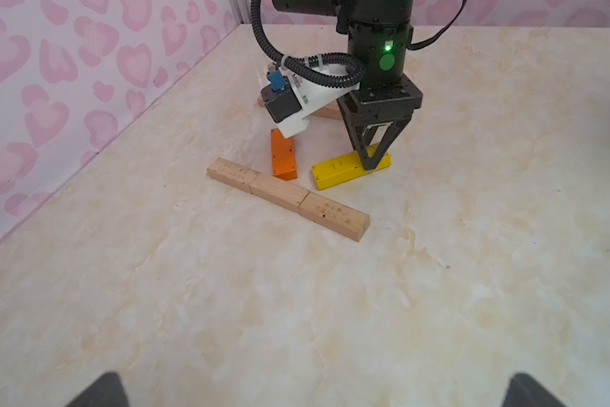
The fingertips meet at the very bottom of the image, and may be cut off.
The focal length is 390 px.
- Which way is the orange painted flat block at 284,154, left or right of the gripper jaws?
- left
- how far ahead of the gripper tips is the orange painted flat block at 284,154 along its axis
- about 38.6 cm
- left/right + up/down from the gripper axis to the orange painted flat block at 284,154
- 3.8 cm to the left, then 11.4 cm down
